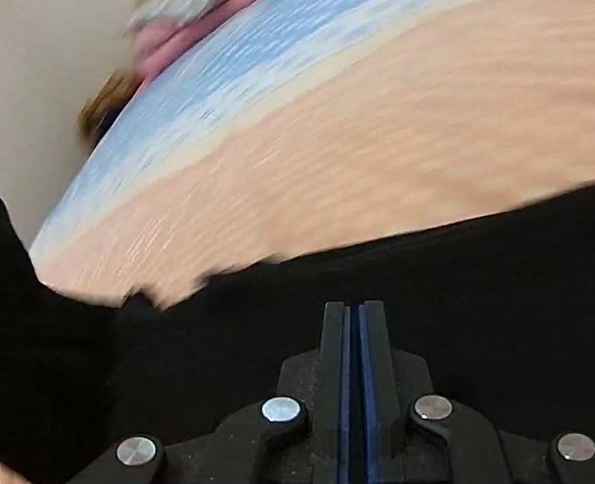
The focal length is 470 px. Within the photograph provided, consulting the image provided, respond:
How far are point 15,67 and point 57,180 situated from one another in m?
0.670

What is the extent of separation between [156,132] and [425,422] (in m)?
0.798

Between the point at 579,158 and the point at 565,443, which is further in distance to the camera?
the point at 579,158

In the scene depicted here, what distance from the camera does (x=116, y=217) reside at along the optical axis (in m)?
0.603

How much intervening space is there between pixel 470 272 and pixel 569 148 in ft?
0.232

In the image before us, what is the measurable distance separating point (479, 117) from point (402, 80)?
104 millimetres

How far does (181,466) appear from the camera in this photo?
0.071m

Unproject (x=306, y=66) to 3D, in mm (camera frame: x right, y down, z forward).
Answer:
(9, -203, 515)

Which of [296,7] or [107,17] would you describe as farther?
[107,17]

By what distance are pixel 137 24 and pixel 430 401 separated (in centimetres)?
174.4

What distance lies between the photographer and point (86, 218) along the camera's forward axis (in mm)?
723

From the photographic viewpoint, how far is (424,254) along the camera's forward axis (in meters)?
0.183

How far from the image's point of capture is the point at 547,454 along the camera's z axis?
6.4cm

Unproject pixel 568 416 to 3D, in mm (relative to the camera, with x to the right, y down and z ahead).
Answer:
(77, 54, 114)

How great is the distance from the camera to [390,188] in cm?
23.0

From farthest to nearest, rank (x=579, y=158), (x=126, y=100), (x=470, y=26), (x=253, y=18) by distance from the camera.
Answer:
(x=126, y=100) > (x=253, y=18) > (x=470, y=26) > (x=579, y=158)

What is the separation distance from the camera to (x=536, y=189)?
0.169 m

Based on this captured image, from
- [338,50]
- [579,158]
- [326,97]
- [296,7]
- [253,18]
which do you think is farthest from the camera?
[253,18]

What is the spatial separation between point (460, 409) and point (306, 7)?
0.815 meters

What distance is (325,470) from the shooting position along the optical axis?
0.071 m

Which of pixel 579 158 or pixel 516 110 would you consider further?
pixel 516 110

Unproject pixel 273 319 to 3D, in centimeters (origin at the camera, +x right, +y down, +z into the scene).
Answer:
(-1.1, 3.6, 21.6)

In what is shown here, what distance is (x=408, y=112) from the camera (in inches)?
10.58
